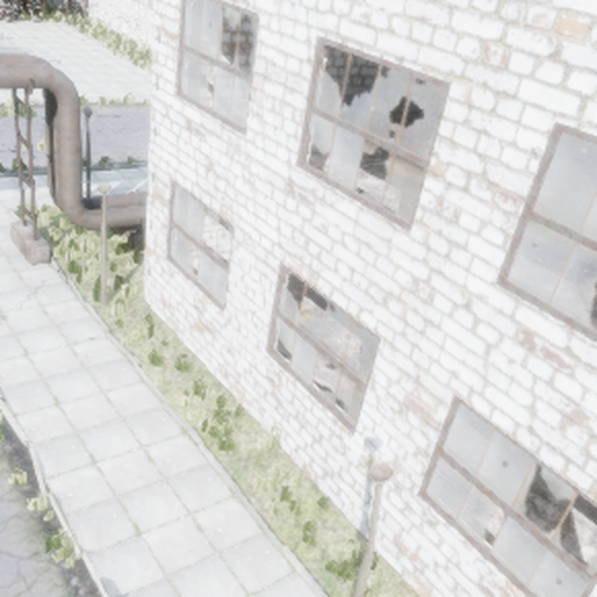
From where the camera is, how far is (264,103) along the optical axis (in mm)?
12203

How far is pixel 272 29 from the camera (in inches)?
459

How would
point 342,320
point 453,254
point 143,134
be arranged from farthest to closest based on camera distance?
point 143,134
point 342,320
point 453,254

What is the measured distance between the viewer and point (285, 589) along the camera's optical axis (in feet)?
35.1

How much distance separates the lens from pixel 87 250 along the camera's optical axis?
65.6 feet

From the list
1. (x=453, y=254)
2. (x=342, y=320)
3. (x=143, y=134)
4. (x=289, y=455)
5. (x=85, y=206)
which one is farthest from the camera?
(x=143, y=134)

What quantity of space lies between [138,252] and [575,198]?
1202cm

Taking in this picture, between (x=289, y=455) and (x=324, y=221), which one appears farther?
(x=289, y=455)

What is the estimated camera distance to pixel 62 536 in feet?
35.6

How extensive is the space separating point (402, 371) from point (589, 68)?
5.01 metres

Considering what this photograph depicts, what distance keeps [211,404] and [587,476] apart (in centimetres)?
859

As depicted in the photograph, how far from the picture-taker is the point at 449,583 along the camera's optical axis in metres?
10.5

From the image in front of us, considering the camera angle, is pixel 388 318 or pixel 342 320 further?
pixel 342 320

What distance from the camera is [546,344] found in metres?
8.39

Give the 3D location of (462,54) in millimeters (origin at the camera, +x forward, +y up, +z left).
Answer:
(8707, 3056, -2065)

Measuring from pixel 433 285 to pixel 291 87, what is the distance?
437 cm

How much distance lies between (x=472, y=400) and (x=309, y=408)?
13.3 ft

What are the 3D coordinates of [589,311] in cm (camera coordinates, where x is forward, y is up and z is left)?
(1110, -27, -482)

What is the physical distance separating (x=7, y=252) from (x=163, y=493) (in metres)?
10.6

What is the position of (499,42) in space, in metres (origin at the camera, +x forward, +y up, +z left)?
(8.27, 3.04, -2.40)

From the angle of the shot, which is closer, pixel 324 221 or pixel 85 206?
pixel 324 221

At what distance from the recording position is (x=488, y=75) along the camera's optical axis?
845 centimetres

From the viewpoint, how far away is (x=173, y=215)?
52.8 feet
